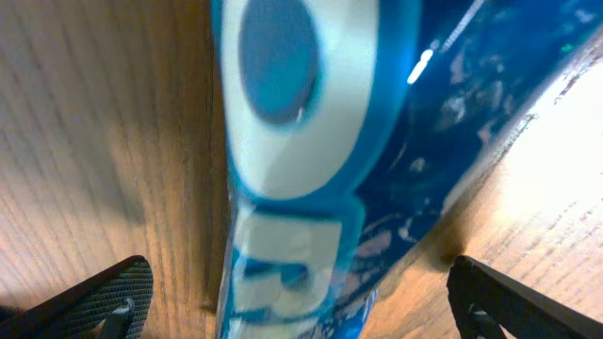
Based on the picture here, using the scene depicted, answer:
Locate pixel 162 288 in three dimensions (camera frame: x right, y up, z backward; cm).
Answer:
(-6.1, -5.4, -13.6)

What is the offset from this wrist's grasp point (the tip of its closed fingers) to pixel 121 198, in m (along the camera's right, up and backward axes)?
(-0.060, 0.025, -0.008)

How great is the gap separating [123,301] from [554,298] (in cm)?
13.2

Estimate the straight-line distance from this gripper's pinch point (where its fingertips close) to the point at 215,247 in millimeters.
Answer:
35

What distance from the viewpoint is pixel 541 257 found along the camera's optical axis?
9.0cm

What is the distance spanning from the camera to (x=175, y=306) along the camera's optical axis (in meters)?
0.144

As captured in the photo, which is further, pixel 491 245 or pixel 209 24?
pixel 491 245

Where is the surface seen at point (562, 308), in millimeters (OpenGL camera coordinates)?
(54, -29, -62)

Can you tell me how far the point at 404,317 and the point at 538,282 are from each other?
0.047 meters

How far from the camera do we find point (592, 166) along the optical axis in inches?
2.76

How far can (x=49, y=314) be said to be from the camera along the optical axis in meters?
0.059

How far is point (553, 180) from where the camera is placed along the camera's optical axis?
0.242 feet

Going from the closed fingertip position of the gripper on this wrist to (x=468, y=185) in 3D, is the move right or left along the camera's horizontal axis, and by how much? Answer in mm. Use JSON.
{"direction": "right", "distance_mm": 44}

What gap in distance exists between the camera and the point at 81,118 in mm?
85

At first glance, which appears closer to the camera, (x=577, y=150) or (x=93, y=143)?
(x=577, y=150)

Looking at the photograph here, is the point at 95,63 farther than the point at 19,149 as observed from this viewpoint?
No

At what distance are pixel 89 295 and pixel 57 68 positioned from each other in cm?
5.6

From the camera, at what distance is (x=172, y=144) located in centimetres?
8.6

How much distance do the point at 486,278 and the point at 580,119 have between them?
42mm

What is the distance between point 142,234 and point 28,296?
0.364 feet

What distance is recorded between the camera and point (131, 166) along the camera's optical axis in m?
0.093

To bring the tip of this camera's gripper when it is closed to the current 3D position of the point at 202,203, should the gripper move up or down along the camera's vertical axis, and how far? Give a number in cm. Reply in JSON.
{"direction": "up", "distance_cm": 2.3}

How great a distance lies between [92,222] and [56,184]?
1.9 cm

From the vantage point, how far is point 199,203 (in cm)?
9.8

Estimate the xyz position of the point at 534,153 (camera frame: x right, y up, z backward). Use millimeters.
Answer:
(55, 3, -70)
